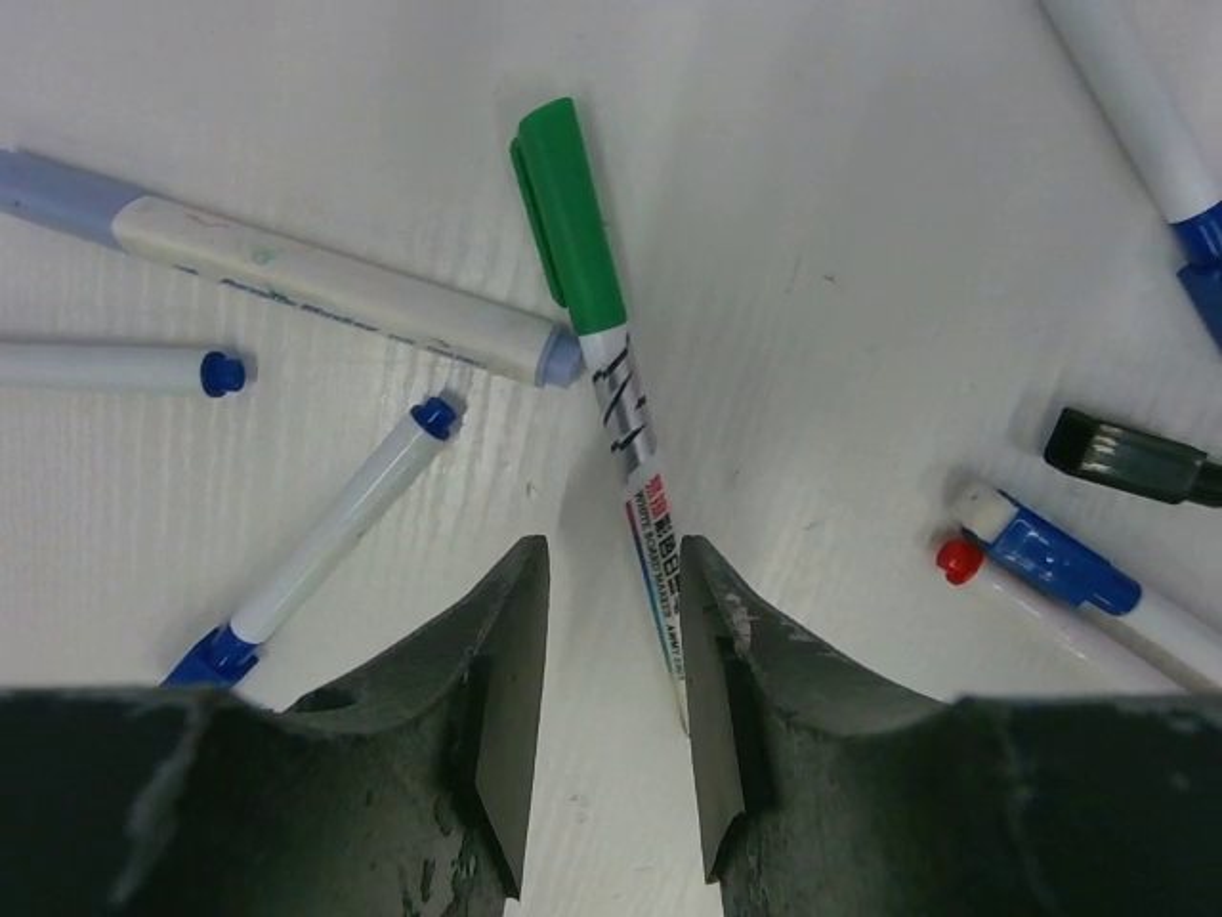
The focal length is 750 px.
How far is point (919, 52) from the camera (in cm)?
13.5
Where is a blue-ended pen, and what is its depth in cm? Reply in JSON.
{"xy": [1016, 535], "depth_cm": 14.6}
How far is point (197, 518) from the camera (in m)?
0.167
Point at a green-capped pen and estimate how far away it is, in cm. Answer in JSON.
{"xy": [548, 151], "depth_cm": 13.3}
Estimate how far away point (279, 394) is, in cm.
15.8
